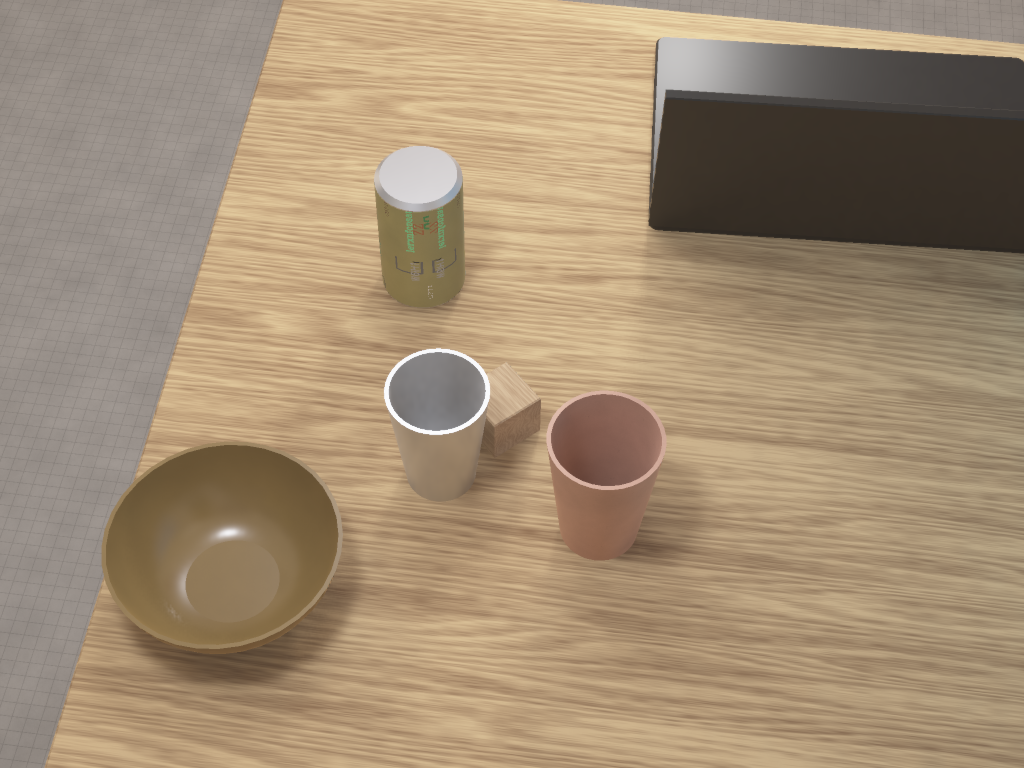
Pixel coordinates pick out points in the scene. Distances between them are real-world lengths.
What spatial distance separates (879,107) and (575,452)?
0.323m

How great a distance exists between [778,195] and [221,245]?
44.8cm

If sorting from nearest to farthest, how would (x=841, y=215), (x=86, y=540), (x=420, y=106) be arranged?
(x=841, y=215), (x=420, y=106), (x=86, y=540)

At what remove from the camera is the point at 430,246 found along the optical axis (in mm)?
1291

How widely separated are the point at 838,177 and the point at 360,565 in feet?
1.513

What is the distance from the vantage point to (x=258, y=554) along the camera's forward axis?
3.996ft

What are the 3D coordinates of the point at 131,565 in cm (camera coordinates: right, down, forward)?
(-26.2, 12.5, 118.3)

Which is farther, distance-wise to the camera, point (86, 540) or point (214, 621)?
point (86, 540)

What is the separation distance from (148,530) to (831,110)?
0.563 meters

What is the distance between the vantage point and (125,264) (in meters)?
2.211

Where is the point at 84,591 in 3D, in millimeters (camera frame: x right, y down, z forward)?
(-481, 233, 1930)

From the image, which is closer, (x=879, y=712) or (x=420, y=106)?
(x=879, y=712)

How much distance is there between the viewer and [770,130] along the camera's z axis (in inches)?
48.81

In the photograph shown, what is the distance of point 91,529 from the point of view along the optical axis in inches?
77.86

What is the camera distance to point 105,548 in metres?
1.157

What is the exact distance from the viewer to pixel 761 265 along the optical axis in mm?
1383

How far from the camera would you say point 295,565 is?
1.209 meters
